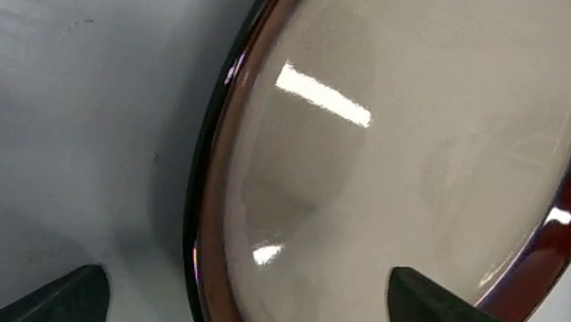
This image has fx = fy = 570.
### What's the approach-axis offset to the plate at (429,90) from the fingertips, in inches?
2.4

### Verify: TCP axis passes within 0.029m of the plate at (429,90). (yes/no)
No.

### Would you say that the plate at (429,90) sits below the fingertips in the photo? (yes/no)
No.

